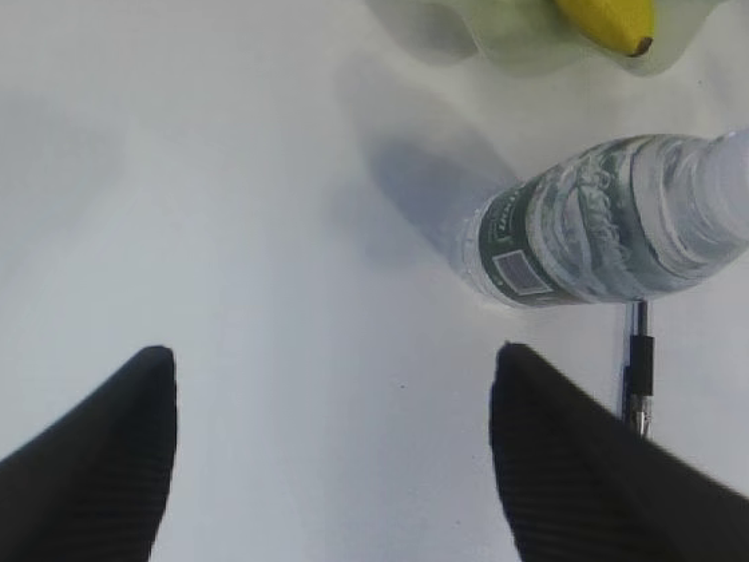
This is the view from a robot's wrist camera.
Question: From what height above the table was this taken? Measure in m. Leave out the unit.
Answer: 0.322

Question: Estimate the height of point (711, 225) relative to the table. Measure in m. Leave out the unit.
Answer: 0.148

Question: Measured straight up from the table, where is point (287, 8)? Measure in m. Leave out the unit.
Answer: 0.000

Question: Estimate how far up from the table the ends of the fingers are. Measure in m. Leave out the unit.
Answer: 0.200

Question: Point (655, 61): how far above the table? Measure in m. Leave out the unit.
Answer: 0.044

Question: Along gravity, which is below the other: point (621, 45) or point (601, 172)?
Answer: point (621, 45)

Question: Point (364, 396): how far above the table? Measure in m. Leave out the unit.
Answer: 0.000

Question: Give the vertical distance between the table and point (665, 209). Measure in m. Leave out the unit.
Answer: 0.138

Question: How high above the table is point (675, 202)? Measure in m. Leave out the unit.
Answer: 0.141

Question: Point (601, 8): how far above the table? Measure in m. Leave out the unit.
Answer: 0.042

